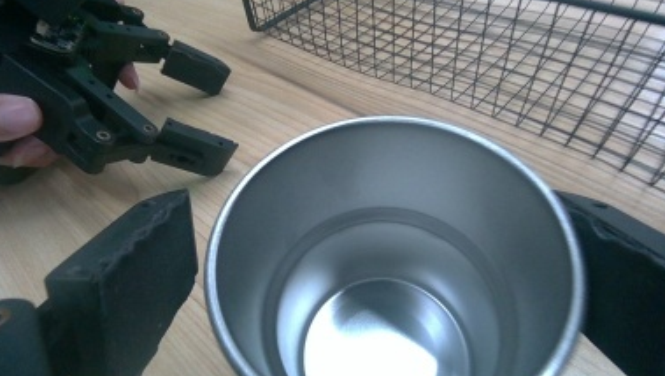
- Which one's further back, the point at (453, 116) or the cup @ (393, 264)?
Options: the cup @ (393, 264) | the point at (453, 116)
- the point at (453, 116)
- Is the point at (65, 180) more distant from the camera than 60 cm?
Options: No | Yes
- No
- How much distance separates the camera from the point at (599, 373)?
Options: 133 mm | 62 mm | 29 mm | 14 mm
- 133 mm
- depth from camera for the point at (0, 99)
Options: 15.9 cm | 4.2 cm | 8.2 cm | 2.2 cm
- 15.9 cm
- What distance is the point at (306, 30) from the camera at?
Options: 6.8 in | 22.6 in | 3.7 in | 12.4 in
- 12.4 in
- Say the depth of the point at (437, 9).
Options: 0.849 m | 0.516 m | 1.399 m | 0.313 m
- 0.313 m
